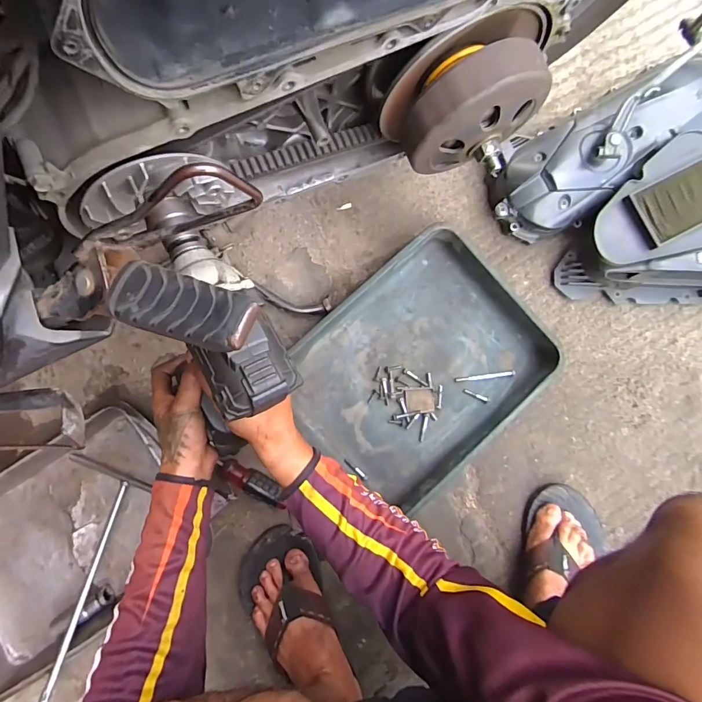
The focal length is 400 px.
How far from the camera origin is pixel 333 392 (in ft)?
1.876

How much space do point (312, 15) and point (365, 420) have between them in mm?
453

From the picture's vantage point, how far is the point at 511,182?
568 millimetres

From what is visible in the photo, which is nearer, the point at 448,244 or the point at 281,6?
the point at 281,6

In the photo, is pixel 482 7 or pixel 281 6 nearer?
pixel 281 6

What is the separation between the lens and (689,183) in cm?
52.3

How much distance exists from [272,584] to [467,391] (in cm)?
37.4

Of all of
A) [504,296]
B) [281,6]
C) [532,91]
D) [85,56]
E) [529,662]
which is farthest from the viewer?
[504,296]

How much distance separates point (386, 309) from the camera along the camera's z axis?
0.591 meters

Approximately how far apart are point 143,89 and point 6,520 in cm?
62.5

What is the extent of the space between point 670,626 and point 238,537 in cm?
49.1

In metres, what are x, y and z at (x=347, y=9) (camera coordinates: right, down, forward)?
(-0.002, -0.189, 0.223)

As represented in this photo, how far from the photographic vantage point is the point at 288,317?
1.914ft

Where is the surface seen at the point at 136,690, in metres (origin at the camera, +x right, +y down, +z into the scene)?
(-0.170, 0.269, 0.320)

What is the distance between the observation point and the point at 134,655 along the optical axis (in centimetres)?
33.0

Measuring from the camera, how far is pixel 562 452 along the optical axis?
596 millimetres

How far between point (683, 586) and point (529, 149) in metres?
0.542

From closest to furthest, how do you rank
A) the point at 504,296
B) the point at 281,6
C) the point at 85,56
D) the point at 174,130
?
the point at 85,56
the point at 281,6
the point at 174,130
the point at 504,296

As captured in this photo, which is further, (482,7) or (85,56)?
(482,7)

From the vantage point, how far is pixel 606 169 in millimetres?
547

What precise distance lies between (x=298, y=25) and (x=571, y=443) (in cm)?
60.5

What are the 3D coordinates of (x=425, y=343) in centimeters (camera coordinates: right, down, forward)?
(10.8, -1.0, 58.3)

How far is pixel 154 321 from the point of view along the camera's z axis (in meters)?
0.196
